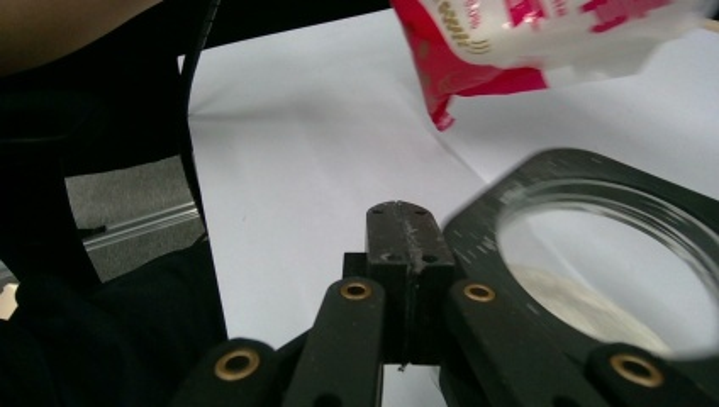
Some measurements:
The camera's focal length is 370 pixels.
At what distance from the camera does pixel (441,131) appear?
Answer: 0.284 m
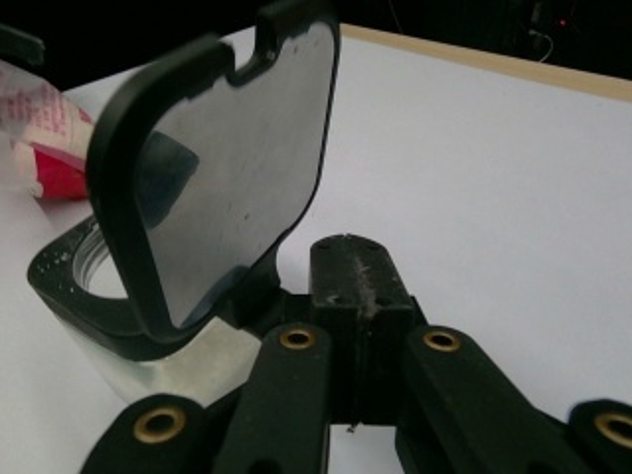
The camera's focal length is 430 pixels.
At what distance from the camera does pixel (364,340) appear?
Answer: 0.077 m
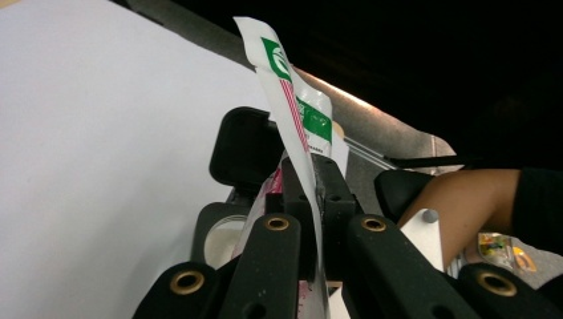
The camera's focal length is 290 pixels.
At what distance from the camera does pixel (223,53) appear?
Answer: 1.445 m
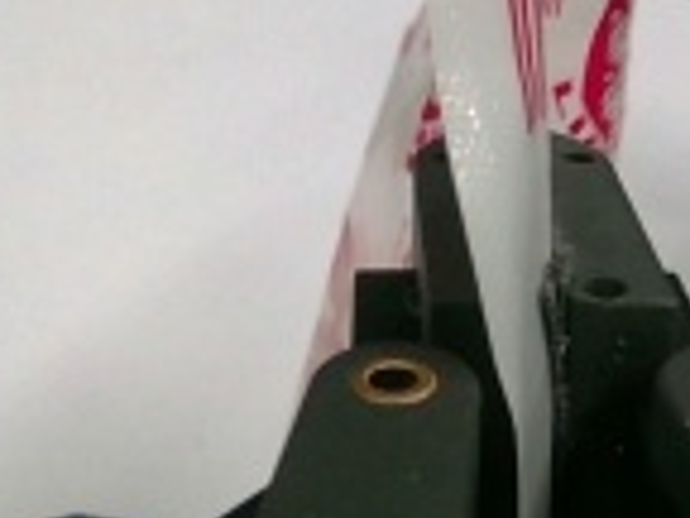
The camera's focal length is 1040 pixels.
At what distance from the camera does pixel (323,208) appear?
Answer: 0.384 m
